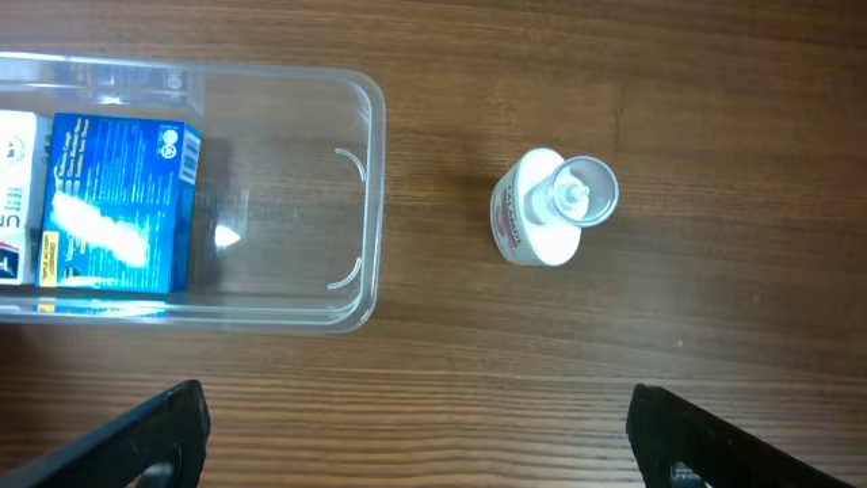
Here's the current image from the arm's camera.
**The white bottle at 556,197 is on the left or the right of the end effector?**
right

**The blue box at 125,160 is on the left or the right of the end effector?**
left

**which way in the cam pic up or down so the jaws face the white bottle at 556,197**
up

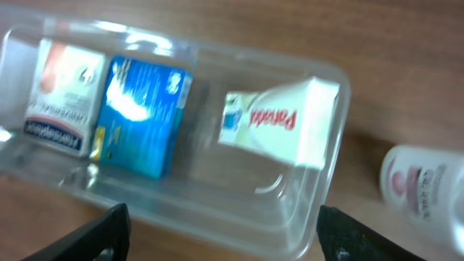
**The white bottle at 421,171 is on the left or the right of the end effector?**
right

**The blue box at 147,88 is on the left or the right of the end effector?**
left

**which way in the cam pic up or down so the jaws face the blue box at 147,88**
up

